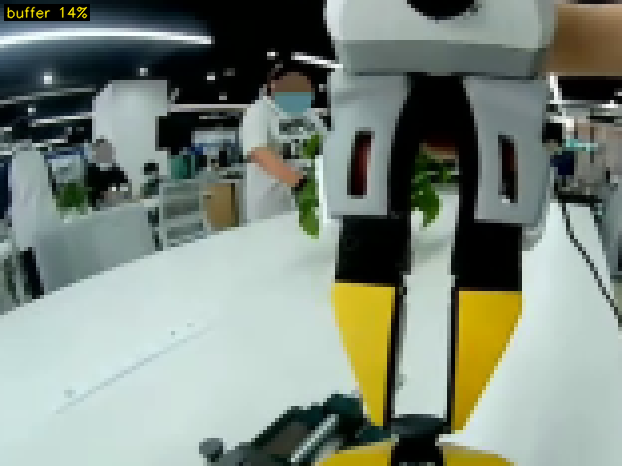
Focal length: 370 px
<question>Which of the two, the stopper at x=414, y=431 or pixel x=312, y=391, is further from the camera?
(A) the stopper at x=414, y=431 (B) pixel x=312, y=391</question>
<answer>(B) pixel x=312, y=391</answer>
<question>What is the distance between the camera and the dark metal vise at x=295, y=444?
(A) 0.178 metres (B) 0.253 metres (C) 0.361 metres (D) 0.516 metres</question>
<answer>(B) 0.253 metres</answer>
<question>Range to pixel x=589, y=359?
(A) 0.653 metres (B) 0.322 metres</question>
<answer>(B) 0.322 metres</answer>
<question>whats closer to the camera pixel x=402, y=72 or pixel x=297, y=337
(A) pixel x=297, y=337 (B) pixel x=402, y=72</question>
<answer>(B) pixel x=402, y=72</answer>
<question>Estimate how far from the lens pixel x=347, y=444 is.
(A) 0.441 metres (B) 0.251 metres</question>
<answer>(B) 0.251 metres</answer>
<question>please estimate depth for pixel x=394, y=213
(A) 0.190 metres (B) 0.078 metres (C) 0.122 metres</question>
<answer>(C) 0.122 metres</answer>
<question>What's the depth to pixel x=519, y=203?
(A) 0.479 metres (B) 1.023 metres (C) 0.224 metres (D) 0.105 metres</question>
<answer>(D) 0.105 metres</answer>
